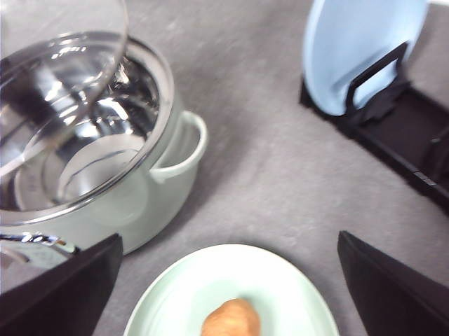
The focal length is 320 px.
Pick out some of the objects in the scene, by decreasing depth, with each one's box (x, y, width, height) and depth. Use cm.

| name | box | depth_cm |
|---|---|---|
| black dish rack | [300, 43, 149, 171] | 40.9 |
| light blue plate | [303, 0, 125, 115] | 37.5 |
| glass lid | [0, 0, 128, 178] | 36.5 |
| light green plate | [124, 244, 215, 92] | 32.8 |
| brown round food | [201, 299, 59, 37] | 27.3 |

